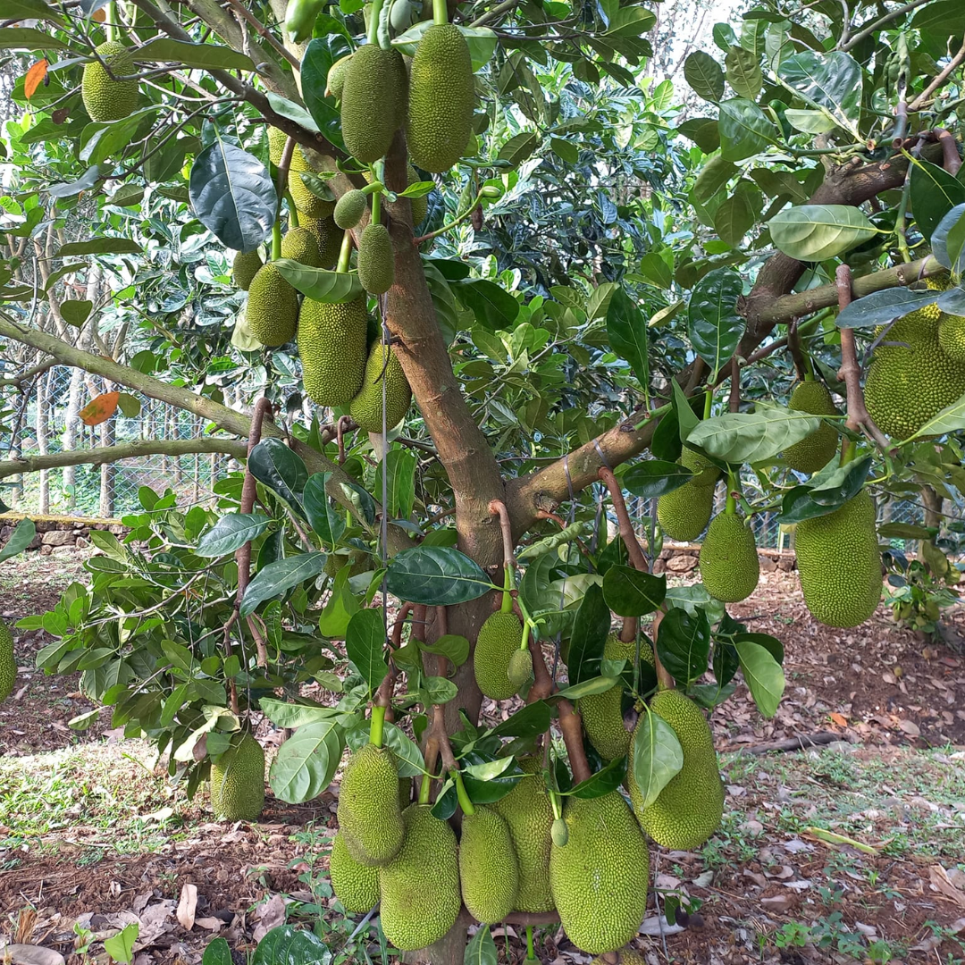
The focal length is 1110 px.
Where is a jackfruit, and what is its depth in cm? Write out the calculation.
Position in the image: (599, 875)
Edges: (599, 797), (599, 953)
Span in the image = 953 − 797 = 156 px
True span ≈ 35.0 cm
Depth = focal length × true span ÷ span in the image = 1110 × 35.0 ÷ 156 = 249.0 cm
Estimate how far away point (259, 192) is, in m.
2.436
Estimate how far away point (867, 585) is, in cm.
236.4
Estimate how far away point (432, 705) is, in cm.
261.0
